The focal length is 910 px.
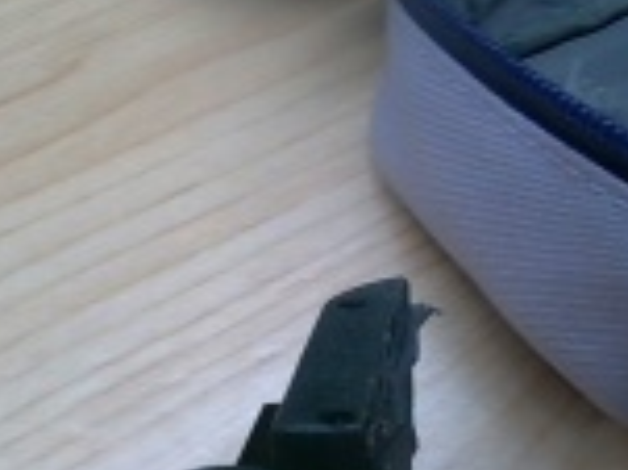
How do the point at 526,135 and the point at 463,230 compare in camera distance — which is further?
the point at 463,230

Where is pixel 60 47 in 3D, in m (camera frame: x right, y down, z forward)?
(-0.050, -0.037, 0.196)

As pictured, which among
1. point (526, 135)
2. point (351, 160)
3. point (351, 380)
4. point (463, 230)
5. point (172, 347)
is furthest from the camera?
point (351, 160)

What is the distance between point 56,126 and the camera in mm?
182

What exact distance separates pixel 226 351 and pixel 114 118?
0.058m

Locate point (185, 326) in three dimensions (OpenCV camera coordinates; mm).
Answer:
(-20, 15, 151)

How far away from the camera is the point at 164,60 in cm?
19.1

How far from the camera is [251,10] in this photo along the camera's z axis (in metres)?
0.199

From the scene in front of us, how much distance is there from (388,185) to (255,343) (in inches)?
1.50

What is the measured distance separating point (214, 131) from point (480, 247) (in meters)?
0.071

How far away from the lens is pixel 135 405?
0.143m

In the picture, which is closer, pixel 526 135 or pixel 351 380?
pixel 351 380

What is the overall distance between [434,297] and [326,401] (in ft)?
0.246

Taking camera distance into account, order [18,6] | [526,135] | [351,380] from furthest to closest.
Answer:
[18,6]
[526,135]
[351,380]

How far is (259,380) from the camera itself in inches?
5.62

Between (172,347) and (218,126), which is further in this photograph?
(218,126)

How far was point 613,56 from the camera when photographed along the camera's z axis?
0.183 metres

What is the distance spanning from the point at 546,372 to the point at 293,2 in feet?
0.333

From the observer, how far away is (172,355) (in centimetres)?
14.8

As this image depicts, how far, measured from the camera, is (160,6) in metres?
0.202

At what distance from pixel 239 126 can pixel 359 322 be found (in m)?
0.093

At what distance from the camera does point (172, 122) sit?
7.08 inches

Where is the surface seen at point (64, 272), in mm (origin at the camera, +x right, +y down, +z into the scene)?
(-41, 7, 160)
